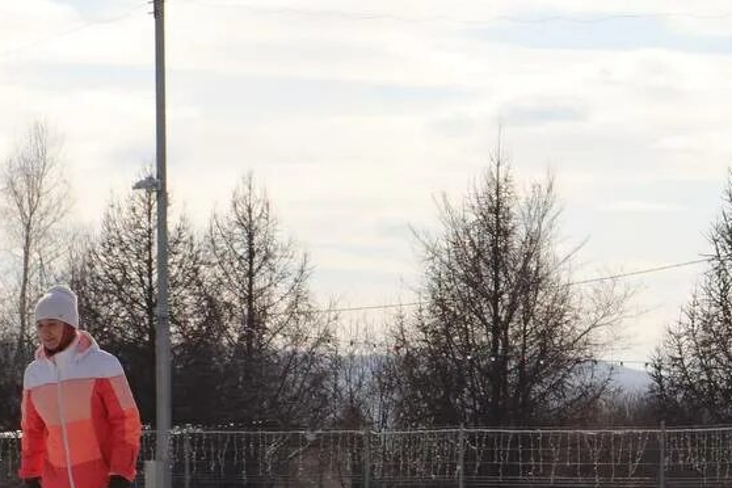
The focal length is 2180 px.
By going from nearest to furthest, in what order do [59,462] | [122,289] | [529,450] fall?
[59,462] < [529,450] < [122,289]

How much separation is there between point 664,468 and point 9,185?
4977 cm

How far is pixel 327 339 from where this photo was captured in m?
60.4

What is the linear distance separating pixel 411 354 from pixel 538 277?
334cm

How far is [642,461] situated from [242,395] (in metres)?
24.9

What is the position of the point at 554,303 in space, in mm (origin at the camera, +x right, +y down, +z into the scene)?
(4162, 1318, 48046)

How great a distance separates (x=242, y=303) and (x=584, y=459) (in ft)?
96.3

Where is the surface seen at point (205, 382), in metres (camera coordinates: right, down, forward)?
(-3.93, 3.40, 53.62)

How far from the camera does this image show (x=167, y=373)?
30939 millimetres

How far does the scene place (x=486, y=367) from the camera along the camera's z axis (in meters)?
47.3

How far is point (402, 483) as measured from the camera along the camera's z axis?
32003 mm

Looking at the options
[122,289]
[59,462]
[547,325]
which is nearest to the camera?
[59,462]

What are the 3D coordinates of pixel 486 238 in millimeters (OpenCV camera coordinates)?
(2649, -132, 48061)

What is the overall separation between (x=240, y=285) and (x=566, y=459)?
29.6 m

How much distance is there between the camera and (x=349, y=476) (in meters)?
33.0

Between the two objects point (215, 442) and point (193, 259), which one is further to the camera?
point (193, 259)

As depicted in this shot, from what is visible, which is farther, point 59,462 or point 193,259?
point 193,259

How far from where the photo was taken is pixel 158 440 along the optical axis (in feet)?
101

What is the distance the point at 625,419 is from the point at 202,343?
16.7m

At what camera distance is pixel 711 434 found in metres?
29.4

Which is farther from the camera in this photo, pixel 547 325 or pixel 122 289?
pixel 122 289

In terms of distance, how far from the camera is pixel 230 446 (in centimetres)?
3389

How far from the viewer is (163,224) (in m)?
31.7
